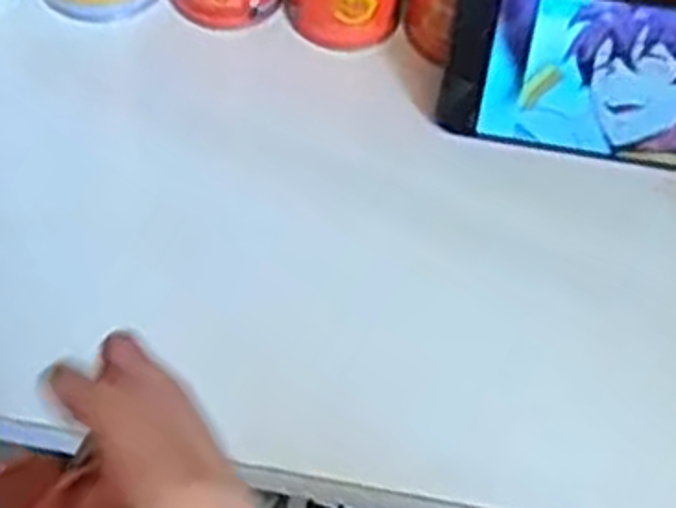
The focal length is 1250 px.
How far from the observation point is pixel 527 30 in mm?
539

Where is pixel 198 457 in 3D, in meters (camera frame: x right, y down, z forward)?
(-0.028, 0.040, 0.251)

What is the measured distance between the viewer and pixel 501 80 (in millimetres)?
550

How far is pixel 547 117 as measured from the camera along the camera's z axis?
1.831ft

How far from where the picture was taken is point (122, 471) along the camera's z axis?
24.7 centimetres

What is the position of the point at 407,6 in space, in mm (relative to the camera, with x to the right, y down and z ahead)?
(33, -118, 590)

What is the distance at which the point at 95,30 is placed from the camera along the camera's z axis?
0.626 meters

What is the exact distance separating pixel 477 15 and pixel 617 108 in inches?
2.95

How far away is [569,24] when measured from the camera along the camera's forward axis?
0.539 metres

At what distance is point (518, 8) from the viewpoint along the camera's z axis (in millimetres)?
536

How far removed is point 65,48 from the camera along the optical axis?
24.28 inches

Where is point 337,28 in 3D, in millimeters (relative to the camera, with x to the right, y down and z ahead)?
(0, -107, 586)

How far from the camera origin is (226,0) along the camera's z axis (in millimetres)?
579
